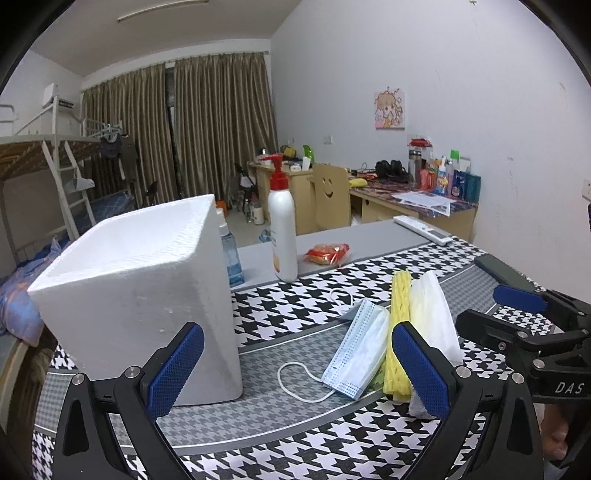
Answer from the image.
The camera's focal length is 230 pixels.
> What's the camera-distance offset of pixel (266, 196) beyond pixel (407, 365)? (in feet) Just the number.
8.4
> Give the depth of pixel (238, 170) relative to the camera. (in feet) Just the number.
9.8
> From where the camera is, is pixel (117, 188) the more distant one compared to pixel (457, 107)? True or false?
True.
